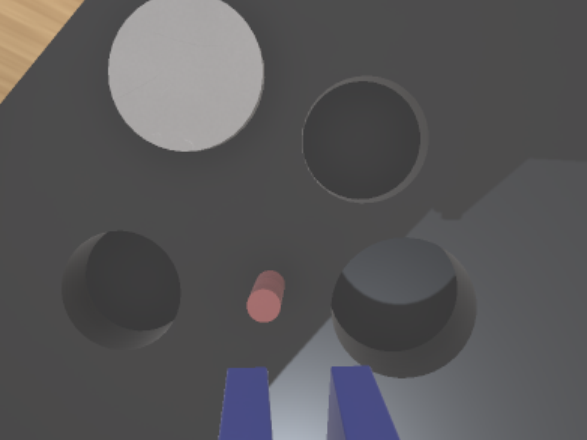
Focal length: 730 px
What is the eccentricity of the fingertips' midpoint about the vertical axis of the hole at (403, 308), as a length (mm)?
25
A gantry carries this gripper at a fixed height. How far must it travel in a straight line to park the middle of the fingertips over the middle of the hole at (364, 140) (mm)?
48
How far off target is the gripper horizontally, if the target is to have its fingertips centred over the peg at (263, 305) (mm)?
14
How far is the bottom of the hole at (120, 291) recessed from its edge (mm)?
20
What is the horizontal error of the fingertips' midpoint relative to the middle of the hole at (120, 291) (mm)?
46
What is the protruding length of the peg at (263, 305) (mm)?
24
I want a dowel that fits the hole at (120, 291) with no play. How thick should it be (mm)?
30
